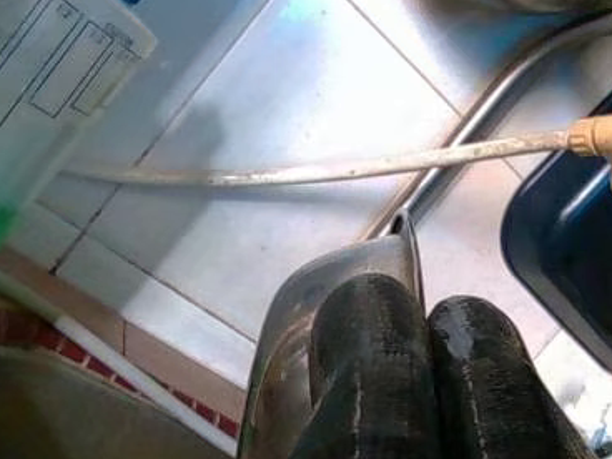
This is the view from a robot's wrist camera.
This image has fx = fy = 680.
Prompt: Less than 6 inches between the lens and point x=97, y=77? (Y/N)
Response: N

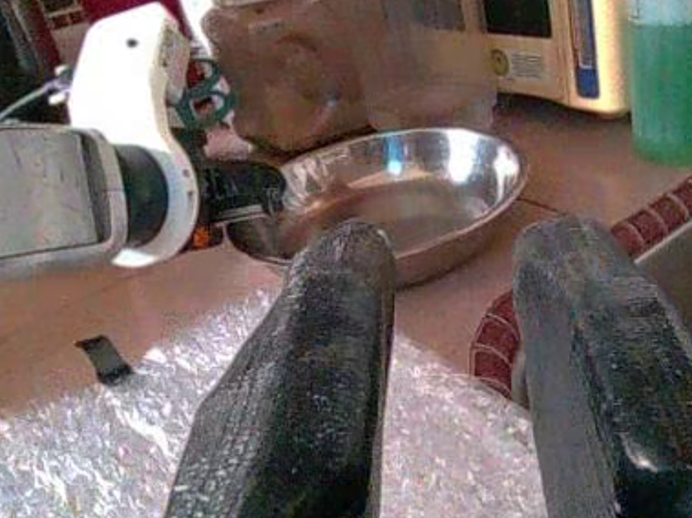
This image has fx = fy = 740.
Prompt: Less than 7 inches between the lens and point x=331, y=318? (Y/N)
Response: Y

